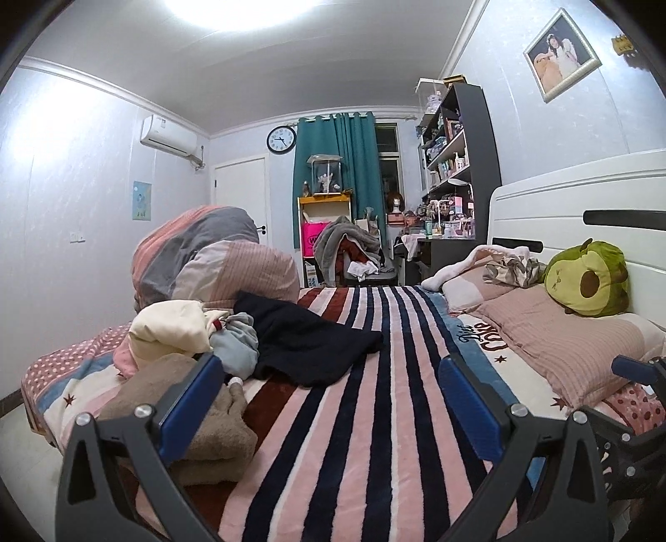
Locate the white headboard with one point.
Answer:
(583,188)

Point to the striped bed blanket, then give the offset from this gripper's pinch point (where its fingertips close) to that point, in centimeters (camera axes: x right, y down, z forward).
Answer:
[375,417], offset (8.0, 20.8, 27.7)

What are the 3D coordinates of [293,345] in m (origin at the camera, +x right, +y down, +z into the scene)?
(-0.097, 0.164, 0.642)

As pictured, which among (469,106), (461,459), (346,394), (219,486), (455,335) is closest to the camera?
(219,486)

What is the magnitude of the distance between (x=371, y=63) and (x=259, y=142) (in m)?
1.886

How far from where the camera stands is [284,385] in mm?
528

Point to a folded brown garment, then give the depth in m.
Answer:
[223, 439], 0.241 m

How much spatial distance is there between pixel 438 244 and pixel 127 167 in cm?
285.8

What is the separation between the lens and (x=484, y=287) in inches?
36.29

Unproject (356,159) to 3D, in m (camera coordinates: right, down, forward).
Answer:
(0.312, -1.509, 2.884)

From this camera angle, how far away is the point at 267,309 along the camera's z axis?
0.704m

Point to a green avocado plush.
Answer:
(591, 279)

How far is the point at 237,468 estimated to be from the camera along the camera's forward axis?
0.254 metres

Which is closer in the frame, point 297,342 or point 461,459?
point 461,459

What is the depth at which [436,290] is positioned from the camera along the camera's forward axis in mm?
1258

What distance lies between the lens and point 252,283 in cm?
77.1

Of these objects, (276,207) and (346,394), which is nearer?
(346,394)

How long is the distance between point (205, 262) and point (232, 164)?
3123 mm

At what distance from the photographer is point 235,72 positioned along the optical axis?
179.8 centimetres

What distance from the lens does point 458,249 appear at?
1.503 meters

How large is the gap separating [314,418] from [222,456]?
0.207 metres
